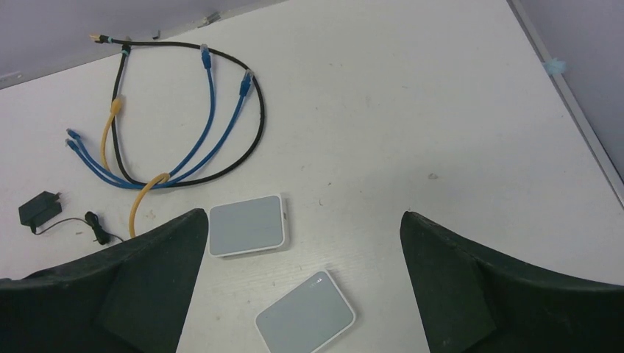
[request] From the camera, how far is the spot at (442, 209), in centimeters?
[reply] 38.5 centimetres.
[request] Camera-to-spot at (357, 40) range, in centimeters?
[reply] 50.6 centimetres from the camera.
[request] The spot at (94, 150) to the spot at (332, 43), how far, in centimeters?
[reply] About 44.0 centimetres apart.
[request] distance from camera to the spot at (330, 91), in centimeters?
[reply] Close to 48.2 centimetres.
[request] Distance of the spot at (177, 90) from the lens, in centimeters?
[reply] That's 54.9 centimetres.
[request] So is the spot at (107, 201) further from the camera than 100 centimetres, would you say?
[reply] Nope
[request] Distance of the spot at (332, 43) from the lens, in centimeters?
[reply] Approximately 51.5 centimetres.
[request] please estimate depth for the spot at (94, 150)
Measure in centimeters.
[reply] Around 54.2 centimetres.
